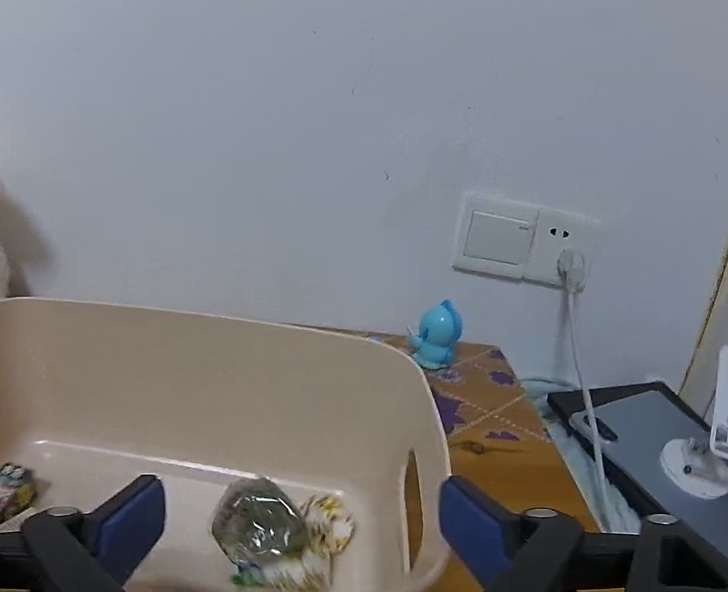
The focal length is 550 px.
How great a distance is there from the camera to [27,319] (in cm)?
32.8

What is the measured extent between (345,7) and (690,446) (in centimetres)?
61.2

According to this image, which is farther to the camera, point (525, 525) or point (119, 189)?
point (119, 189)

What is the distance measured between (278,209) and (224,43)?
192 millimetres

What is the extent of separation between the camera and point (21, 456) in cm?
33.7

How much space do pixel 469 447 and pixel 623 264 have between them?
35.4 centimetres

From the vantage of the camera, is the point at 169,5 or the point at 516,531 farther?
the point at 169,5

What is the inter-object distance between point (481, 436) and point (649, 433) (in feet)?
0.86

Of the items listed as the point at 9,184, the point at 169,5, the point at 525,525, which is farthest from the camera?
the point at 9,184

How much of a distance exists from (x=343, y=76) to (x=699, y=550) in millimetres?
551

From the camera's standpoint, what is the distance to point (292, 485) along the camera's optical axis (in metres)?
0.37

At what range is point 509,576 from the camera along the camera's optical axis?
0.235 ft

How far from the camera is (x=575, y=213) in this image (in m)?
0.62

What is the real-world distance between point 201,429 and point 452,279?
371mm

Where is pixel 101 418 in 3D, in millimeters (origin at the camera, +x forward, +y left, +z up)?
(355, 186, -84)

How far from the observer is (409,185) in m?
0.60

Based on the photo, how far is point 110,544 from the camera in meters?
0.09

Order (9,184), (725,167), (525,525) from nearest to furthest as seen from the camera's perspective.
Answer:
(525,525)
(9,184)
(725,167)

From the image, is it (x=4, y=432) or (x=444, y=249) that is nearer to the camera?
(x=4, y=432)

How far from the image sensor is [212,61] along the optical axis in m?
0.53

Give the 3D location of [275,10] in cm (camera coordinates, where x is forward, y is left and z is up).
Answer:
(51.4, 8.4, 29.8)

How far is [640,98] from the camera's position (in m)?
0.57

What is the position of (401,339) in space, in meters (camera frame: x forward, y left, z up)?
(0.647, -0.044, -0.051)
